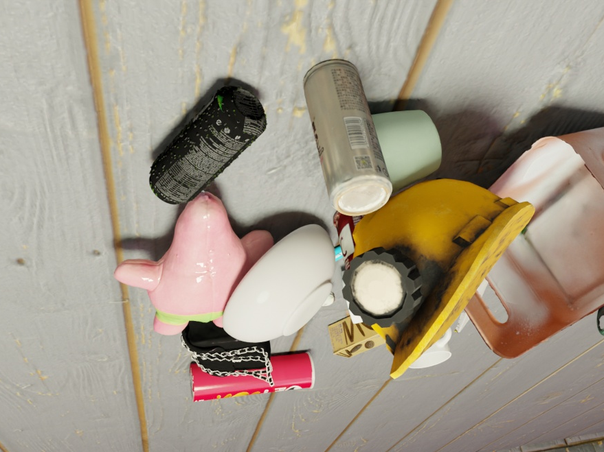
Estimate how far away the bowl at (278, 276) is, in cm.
78.5
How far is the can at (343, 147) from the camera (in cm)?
54.8
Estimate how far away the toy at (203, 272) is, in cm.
74.0
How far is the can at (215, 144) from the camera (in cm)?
58.6
